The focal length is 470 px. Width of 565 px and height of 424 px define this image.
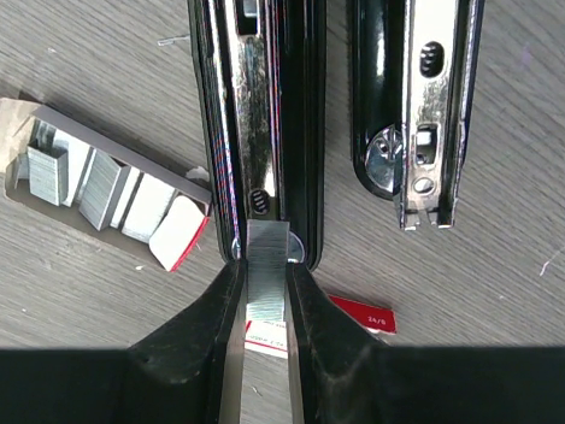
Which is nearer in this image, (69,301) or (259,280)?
(259,280)

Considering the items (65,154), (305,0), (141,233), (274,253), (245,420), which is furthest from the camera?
(245,420)

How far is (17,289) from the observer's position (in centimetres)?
22.9

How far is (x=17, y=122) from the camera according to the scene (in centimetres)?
15.8

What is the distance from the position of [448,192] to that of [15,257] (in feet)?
0.62

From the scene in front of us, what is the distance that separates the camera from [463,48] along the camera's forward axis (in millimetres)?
111

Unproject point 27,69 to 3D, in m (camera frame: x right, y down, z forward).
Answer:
(-0.084, -0.047, 0.152)

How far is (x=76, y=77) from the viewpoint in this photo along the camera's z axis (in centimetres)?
15.3

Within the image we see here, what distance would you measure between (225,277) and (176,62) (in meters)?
0.07

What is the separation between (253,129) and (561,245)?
0.13 metres

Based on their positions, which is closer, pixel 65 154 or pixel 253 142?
pixel 253 142

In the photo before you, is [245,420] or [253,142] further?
[245,420]

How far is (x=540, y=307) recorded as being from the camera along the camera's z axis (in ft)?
0.69

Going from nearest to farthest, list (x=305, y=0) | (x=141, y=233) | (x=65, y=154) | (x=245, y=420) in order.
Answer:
(x=305, y=0), (x=65, y=154), (x=141, y=233), (x=245, y=420)

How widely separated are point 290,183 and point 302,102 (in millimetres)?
28

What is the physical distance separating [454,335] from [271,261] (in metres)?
0.13

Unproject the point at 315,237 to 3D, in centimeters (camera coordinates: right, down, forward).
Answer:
(1.2, 1.0, 17.9)

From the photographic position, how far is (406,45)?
112 millimetres

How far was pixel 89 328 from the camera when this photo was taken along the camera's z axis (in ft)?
0.81

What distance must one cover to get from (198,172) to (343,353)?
0.11 metres

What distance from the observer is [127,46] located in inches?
5.71

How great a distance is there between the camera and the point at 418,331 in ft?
0.74

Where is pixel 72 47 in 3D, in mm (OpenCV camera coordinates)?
(-66, -52, 147)
